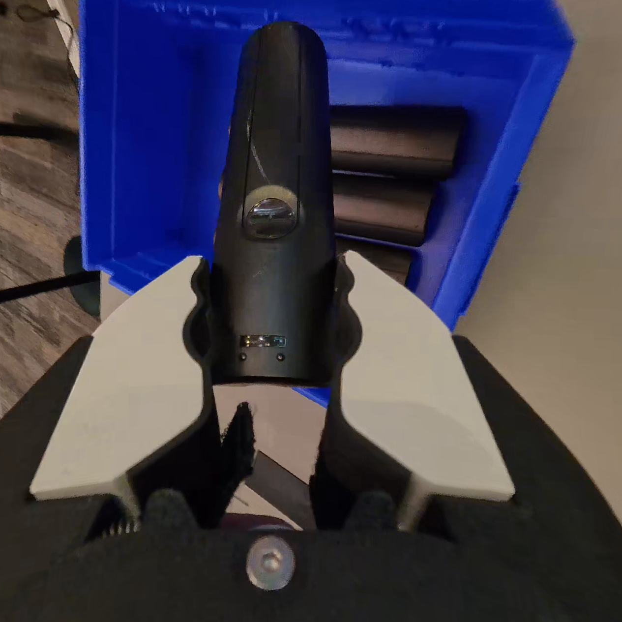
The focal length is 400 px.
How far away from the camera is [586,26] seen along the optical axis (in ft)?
0.721

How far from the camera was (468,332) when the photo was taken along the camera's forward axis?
0.298 metres

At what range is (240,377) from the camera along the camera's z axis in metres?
0.116

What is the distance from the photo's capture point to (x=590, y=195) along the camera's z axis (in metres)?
0.242

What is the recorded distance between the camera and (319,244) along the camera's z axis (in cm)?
13.3

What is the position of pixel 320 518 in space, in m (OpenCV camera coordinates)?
(0.006, 0.210, 0.419)

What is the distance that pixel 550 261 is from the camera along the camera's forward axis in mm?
261

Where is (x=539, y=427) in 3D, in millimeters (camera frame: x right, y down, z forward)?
(40, 20, 76)

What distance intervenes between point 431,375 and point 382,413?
0.050 ft

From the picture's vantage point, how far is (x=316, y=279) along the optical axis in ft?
0.424

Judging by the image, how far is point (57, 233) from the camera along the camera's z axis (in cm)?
181.6

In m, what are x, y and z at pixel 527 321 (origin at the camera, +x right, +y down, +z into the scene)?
(0.140, 0.006, 0.277)

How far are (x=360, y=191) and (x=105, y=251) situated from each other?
22.9 centimetres

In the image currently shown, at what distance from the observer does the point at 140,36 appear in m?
0.284
